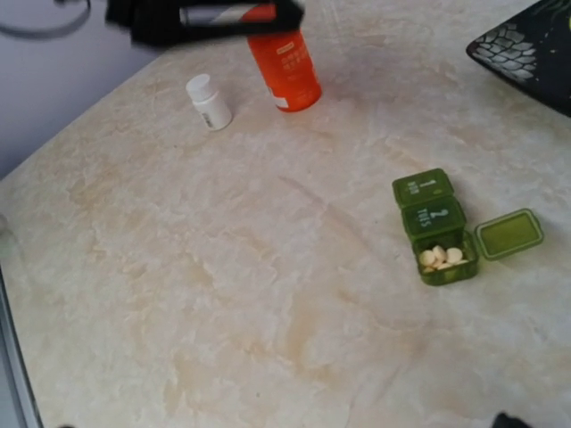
Prompt: What distance separates the spot at pixel column 538, row 327 from the camera?
Response: around 0.253 metres

Prompt: which one closer to camera, the spot at pixel column 243, row 341 or the spot at pixel column 283, row 111?
Response: the spot at pixel column 243, row 341

Prompt: What's the depth of the spot at pixel column 376, row 289 in this frame?
Response: around 0.311 metres

Prompt: What's the as-the-crow-flies distance from the spot at pixel column 445, row 135 to the spot at pixel column 538, row 327?
Response: around 0.189 metres

Prompt: How far does the spot at pixel column 535, row 333 lie from the point of view of this shot?
Response: around 0.251 metres

